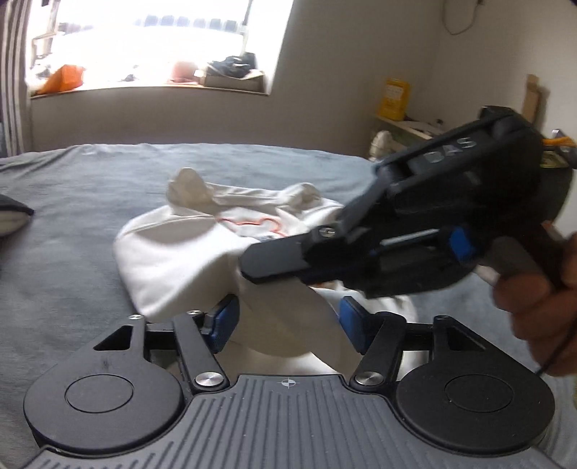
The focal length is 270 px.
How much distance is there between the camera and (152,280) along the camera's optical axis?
19.3 cm

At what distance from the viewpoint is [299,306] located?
0.128m

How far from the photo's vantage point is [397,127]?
141.6 cm

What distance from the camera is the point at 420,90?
1532 millimetres

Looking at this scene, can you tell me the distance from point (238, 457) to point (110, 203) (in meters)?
0.457

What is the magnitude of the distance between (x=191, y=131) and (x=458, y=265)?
4.574 feet

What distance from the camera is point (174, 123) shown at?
1190mm

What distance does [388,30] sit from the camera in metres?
1.234

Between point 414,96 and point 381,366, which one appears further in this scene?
point 414,96

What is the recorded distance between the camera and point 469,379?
5.2cm

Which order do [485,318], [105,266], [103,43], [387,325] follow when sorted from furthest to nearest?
1. [103,43]
2. [485,318]
3. [105,266]
4. [387,325]

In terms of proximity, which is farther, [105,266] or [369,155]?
[369,155]

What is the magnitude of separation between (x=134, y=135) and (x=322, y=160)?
38.92 inches

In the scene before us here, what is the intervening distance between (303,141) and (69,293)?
1.467 meters

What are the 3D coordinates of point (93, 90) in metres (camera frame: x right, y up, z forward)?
(-0.971, 0.717, 0.909)

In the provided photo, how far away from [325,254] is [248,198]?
1.195 ft

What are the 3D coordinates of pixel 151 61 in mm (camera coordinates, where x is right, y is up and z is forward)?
(-991, 1241, 1424)

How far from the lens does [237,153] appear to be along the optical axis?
706 mm

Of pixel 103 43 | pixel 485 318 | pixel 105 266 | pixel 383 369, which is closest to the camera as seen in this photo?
pixel 383 369

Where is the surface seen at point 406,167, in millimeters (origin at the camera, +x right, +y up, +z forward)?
(42, 25, 90)

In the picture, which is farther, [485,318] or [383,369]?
[485,318]

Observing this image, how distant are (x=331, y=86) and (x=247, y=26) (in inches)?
36.40

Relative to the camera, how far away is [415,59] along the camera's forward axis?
1392 mm
